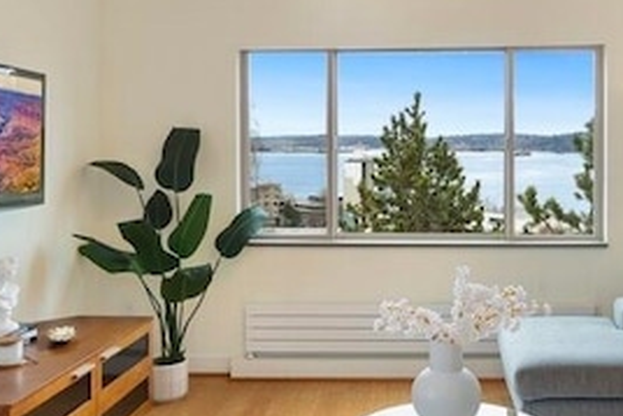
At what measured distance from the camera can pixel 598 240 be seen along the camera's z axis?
497cm

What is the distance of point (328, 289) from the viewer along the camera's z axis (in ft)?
17.1

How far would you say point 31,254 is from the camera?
462 cm

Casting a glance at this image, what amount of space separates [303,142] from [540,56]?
1.67 metres

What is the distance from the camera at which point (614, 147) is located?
4.94 meters

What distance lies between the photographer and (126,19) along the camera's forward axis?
17.9 feet

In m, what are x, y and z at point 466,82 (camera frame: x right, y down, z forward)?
(1.04, -0.82, 5.28)

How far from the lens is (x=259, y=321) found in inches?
205

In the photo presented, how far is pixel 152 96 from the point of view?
17.8 ft

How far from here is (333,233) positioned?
17.6 feet

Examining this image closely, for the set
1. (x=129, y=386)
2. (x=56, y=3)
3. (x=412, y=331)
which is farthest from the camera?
(x=56, y=3)

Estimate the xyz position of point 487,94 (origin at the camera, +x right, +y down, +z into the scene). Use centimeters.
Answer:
(118, -75, 525)

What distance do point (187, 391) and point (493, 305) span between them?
2.85 m

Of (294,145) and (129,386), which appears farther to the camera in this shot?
(294,145)

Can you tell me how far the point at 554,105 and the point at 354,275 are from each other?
1734 millimetres

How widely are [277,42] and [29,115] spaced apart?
1726 mm

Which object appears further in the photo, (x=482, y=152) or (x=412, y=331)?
(x=482, y=152)

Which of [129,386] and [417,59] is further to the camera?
[417,59]

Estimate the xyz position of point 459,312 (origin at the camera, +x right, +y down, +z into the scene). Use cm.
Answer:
(50, 35, 261)

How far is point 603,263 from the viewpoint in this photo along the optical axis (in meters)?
4.93

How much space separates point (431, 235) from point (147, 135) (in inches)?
77.6

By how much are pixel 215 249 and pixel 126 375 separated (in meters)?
1.37

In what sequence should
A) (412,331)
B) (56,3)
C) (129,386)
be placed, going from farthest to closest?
(56,3), (129,386), (412,331)
